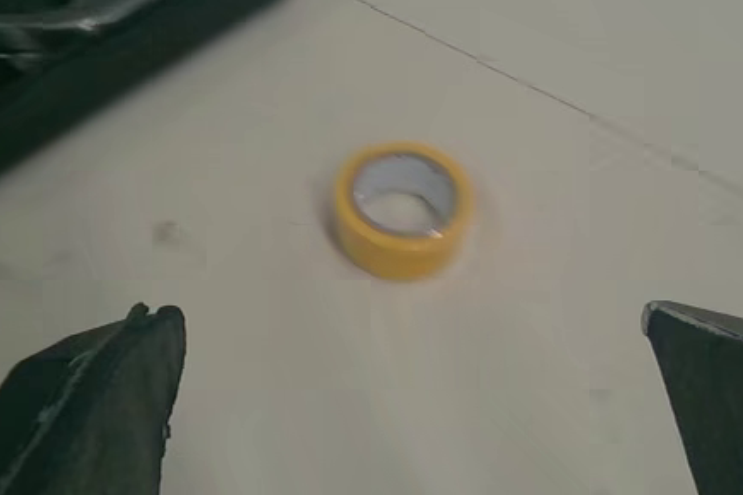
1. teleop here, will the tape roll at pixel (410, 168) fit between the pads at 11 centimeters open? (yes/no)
Yes.
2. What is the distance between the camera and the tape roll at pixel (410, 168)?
Approximately 22.9 centimeters.
